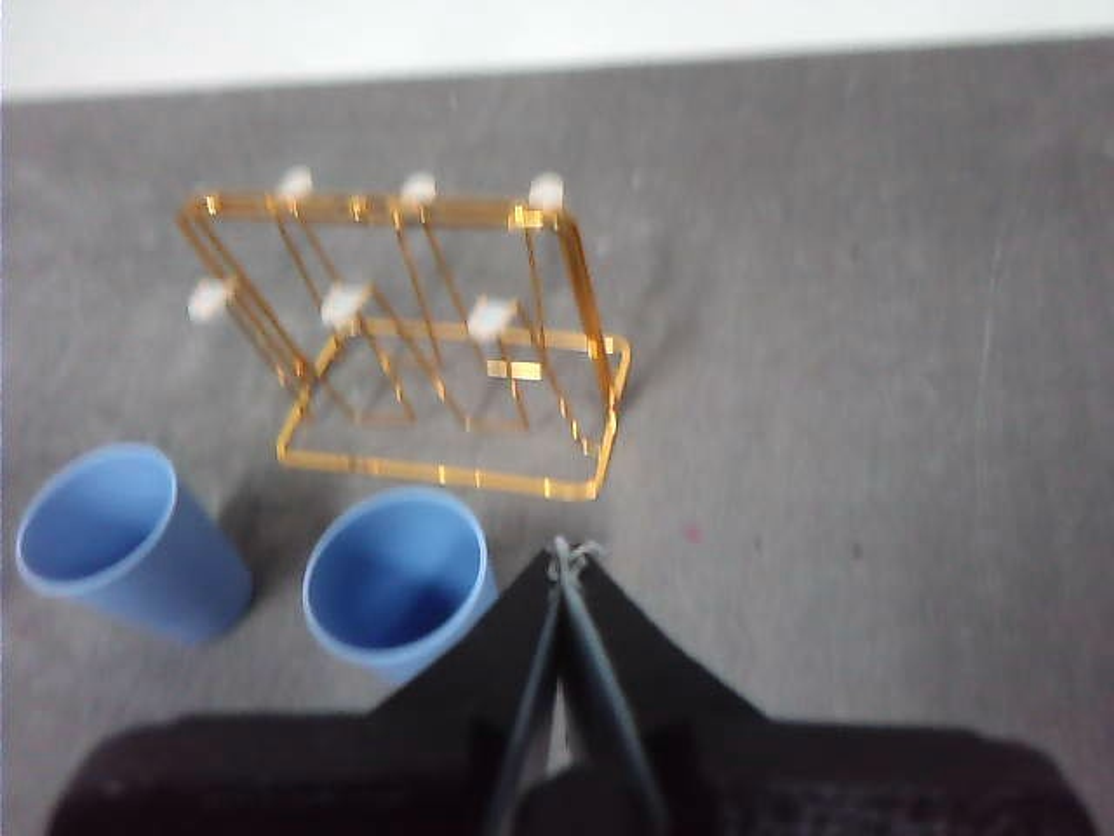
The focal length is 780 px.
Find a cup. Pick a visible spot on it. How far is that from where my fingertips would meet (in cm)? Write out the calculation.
Where the fingertips would meet: at (570, 566), depth: about 13.4 cm
Cup: at (114, 539), depth: about 43.3 cm
Forward = object depth - fingertip depth = 43.3 - 13.4 = 29.9 cm
Right of the fingertips: about -25.0 cm
Down from the fingertips: about 4.2 cm
Distance = sqrt(forward^2 + right^2 + down^2) = sqrt(29.9^2 + (-25.0)^2 + 4.2^2) = 39.2 cm
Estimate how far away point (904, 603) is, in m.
0.41
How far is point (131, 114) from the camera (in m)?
0.85
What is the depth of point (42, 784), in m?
0.42
